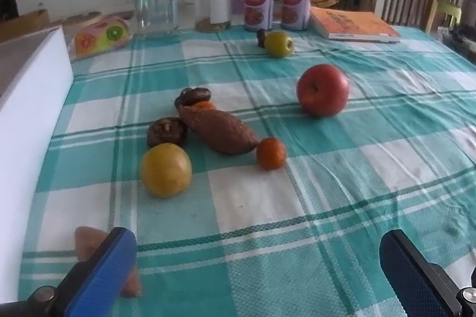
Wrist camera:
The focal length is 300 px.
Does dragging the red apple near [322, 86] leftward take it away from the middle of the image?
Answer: no
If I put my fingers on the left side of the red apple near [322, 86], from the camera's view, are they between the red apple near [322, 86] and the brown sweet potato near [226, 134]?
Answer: yes
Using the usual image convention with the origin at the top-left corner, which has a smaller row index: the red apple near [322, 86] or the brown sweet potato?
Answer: the red apple
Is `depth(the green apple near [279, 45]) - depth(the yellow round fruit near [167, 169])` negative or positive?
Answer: positive
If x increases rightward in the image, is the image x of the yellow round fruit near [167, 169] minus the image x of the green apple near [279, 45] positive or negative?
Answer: negative
